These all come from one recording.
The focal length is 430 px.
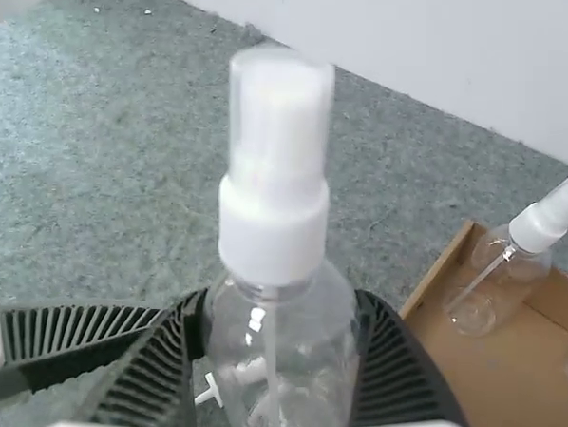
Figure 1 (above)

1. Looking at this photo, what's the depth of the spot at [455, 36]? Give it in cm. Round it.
40
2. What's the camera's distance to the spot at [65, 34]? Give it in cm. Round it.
51
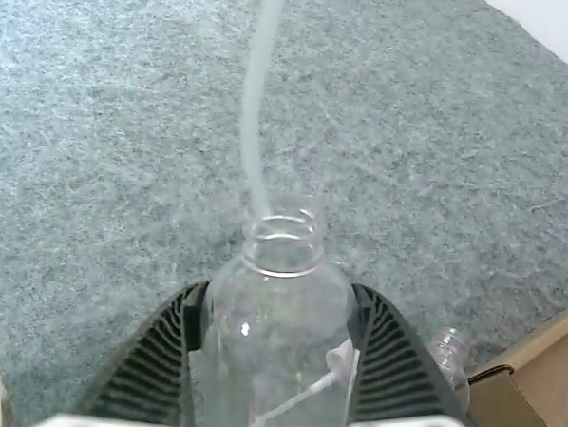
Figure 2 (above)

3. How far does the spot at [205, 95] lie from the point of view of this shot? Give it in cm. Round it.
30
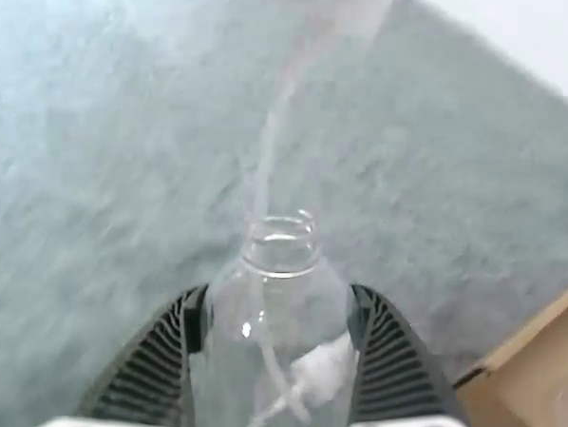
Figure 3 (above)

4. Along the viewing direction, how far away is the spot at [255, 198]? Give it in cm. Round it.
27
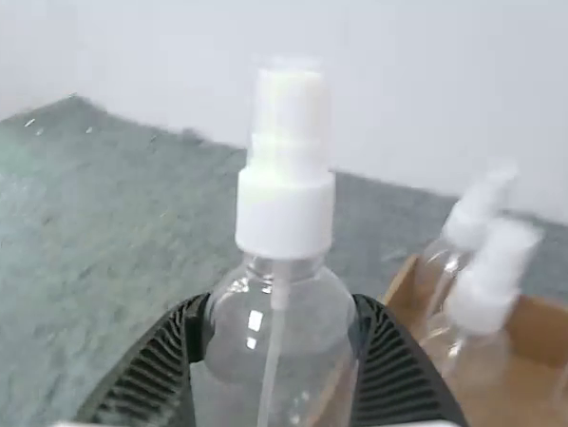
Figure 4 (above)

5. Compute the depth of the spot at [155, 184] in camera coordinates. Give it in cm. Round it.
46
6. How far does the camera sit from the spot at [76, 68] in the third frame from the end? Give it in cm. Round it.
30
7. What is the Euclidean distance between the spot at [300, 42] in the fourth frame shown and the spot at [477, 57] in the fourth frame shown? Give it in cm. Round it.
19
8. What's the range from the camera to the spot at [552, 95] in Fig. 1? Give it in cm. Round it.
39
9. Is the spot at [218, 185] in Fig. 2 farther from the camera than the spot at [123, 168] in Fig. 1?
Nope
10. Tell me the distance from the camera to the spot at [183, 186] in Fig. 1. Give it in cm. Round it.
38
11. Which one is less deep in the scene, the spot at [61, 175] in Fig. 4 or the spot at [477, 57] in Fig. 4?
spot at [477, 57] in Fig. 4
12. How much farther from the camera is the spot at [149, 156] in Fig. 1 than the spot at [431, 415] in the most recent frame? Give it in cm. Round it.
32
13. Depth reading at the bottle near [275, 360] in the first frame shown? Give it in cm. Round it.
11
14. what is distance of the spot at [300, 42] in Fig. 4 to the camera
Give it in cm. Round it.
48
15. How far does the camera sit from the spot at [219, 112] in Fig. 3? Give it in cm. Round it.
31
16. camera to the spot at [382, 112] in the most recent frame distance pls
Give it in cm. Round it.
49
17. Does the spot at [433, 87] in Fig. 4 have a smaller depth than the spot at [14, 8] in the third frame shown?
Nope
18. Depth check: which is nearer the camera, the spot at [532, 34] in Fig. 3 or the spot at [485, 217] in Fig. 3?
spot at [485, 217] in Fig. 3
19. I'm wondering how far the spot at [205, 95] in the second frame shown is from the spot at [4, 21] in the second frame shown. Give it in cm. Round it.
16
